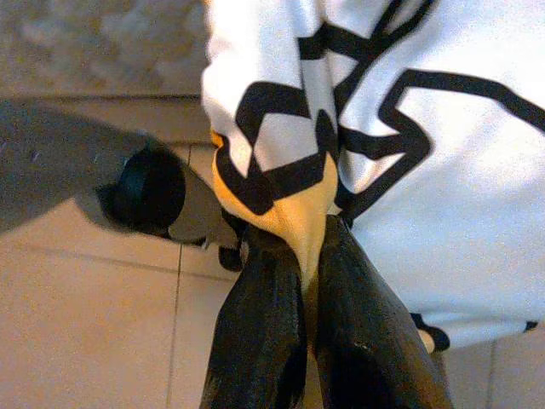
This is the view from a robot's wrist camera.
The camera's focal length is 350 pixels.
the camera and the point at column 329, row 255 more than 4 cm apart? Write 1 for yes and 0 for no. 1
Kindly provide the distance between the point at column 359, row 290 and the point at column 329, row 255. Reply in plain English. They're about 1.0 cm apart.
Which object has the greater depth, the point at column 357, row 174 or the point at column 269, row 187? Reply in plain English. The point at column 357, row 174 is the farther one.
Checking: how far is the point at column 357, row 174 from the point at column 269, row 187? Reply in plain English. ~4.3 cm
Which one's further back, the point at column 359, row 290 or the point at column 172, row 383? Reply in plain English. I think the point at column 172, row 383.
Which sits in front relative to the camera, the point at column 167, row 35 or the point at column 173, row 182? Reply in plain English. That's the point at column 167, row 35.
